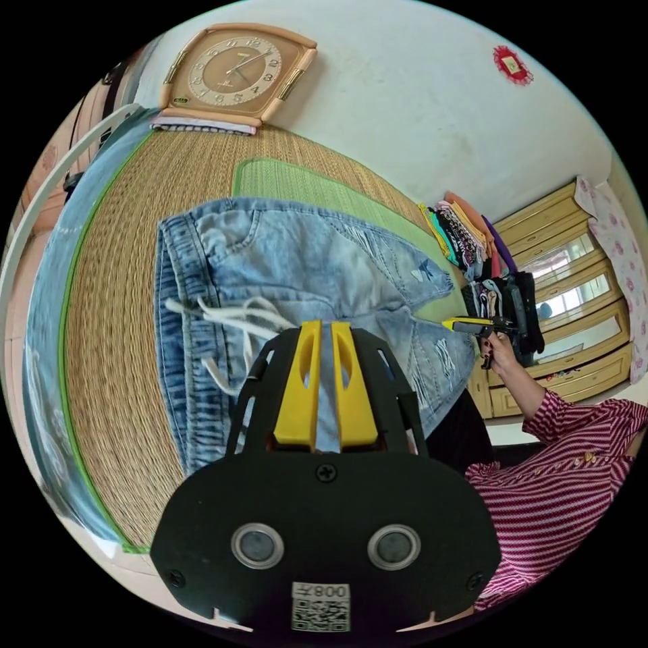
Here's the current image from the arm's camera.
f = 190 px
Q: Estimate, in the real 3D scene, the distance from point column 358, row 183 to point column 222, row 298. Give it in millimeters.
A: Looks like 603 millimeters.
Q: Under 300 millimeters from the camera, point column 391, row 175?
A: no
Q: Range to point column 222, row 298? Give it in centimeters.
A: Looks like 20.0 centimeters.
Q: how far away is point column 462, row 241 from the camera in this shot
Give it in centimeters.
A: Point column 462, row 241 sits about 80.3 centimeters away.
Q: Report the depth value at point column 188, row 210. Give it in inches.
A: Approximately 8.2 inches.
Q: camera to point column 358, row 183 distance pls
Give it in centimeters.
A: Somewhere near 52.5 centimeters.
